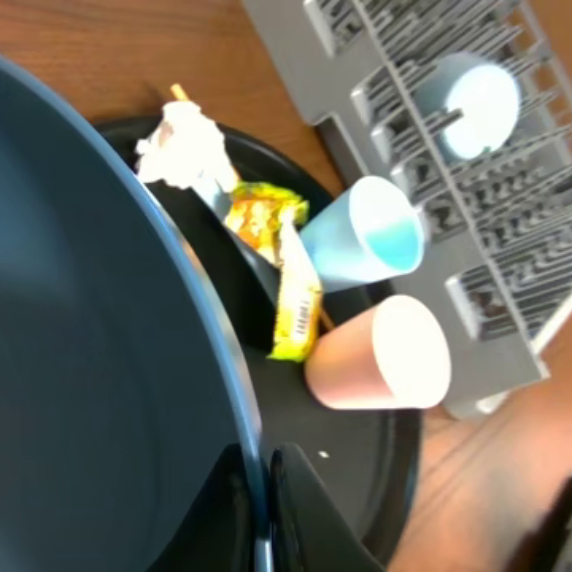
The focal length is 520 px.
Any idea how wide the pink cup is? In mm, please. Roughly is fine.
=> roughly 68 mm
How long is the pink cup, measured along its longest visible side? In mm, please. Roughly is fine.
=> Roughly 97 mm at its longest.
